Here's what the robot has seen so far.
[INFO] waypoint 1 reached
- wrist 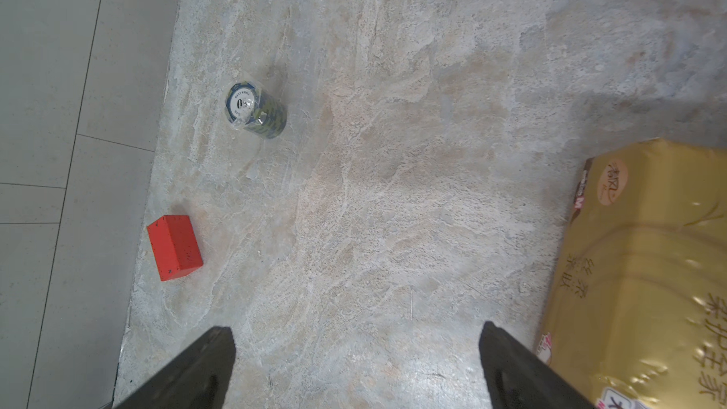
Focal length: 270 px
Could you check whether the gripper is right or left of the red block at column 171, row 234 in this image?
Right
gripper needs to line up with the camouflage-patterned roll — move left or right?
Left
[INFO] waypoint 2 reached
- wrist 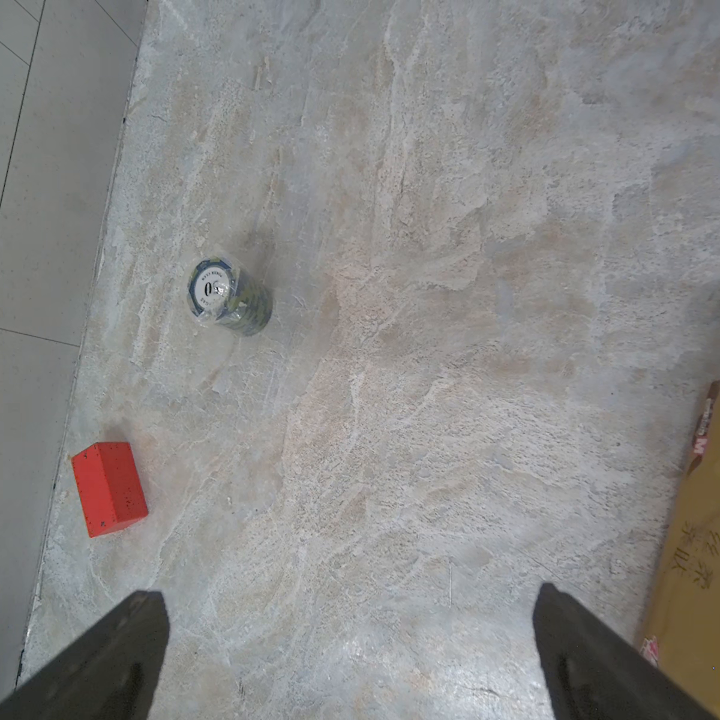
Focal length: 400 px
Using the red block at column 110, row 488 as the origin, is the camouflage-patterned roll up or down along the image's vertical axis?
Up
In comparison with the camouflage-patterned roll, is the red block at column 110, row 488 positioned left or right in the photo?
Left
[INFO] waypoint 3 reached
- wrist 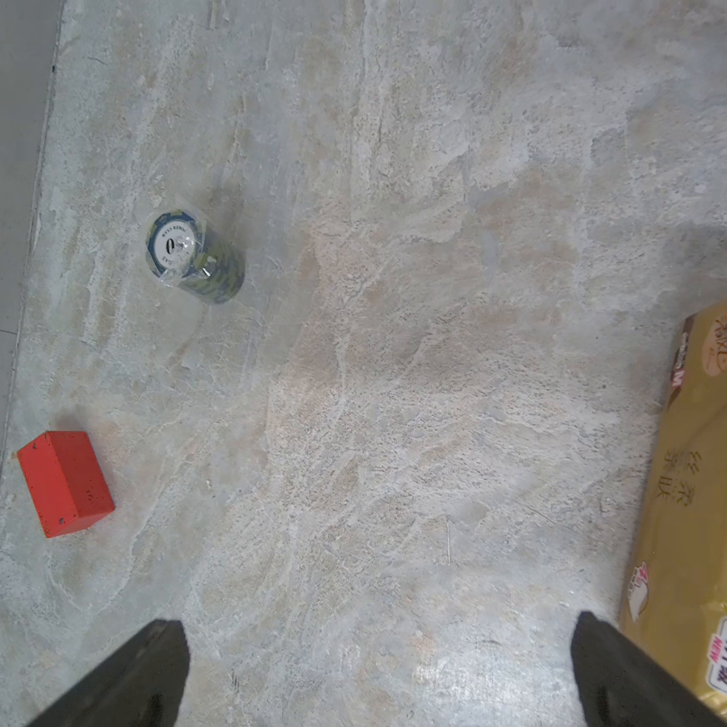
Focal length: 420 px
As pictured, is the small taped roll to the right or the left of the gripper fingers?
Left
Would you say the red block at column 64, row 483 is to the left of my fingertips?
Yep
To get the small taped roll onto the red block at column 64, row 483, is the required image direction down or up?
Down
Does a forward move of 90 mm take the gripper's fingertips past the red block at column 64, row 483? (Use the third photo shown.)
Nope
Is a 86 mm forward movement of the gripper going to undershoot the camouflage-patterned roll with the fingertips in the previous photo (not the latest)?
Yep
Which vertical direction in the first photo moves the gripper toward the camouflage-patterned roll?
Up
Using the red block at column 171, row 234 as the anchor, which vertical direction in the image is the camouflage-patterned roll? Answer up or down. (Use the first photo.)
Up
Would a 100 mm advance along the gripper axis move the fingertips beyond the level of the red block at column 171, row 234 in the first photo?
Nope
